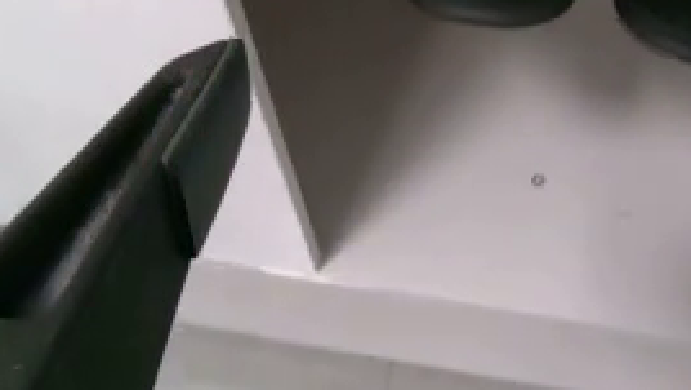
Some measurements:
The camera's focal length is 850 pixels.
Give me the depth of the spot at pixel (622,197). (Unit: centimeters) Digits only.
44
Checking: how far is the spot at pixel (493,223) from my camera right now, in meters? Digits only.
0.45
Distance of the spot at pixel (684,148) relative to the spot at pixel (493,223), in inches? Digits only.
5
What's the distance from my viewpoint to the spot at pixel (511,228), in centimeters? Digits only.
44
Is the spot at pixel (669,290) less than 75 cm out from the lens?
Yes.
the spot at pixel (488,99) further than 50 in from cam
No.
